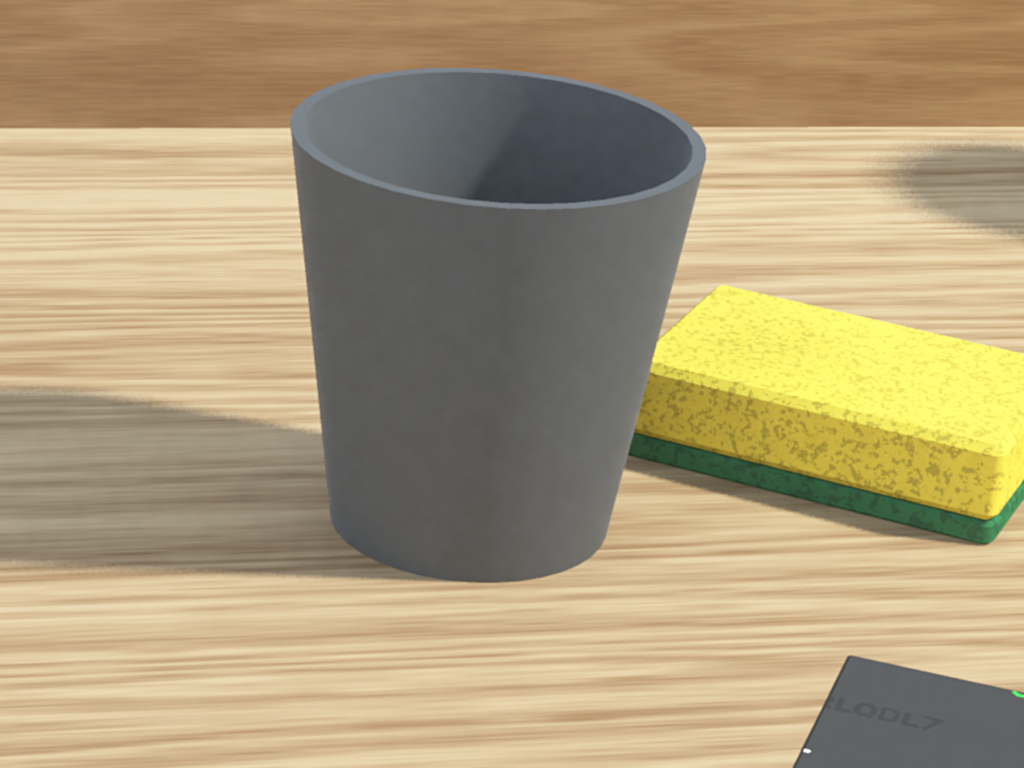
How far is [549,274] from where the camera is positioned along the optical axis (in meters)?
0.671

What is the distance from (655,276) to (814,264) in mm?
222

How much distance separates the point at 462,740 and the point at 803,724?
0.072 m

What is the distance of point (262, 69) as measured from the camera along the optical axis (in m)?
1.247

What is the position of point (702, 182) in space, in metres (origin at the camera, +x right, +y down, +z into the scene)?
(0.057, -0.060, 0.961)

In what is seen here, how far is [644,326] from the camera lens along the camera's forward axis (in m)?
0.697

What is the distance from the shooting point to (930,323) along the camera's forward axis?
2.861 feet

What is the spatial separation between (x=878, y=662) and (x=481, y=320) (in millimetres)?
124

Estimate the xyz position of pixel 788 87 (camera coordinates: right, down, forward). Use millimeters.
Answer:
(112, -120, 1299)

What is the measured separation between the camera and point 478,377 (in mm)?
683

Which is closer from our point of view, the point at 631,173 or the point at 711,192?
the point at 631,173

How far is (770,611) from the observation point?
2.327 feet

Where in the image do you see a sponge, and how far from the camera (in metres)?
(839, 412), 0.752 metres

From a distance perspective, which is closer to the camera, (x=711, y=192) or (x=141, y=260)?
(x=141, y=260)

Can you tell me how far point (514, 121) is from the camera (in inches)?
29.30

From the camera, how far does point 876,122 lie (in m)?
1.314
